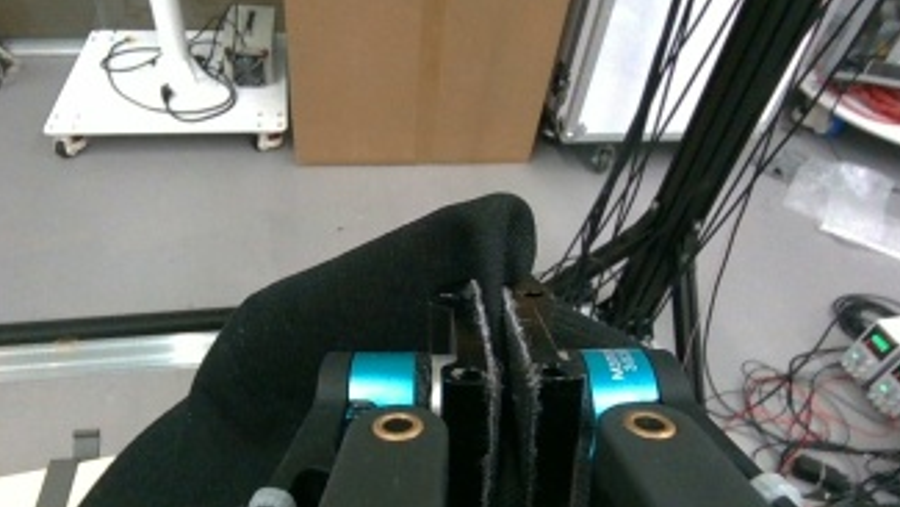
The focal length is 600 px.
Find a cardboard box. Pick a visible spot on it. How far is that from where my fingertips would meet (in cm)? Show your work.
Where the fingertips would meet: pixel (471, 341), depth ~ 11.2 cm
Cardboard box: pixel (433, 65), depth ~ 165.7 cm
Ahead = object depth - fingertip depth = 165.7 - 11.2 = 154.5 cm
Right of the fingertips ~ 1.7 cm
Down from the fingertips ~ -67.1 cm
Total distance = sqrt(ahead**2 + right**2 + down**2) = sqrt(154.5**2 + 1.7**2 + (-67.1)**2) = 168.5 cm
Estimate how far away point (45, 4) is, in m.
2.045
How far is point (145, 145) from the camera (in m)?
1.798
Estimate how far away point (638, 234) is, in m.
1.263
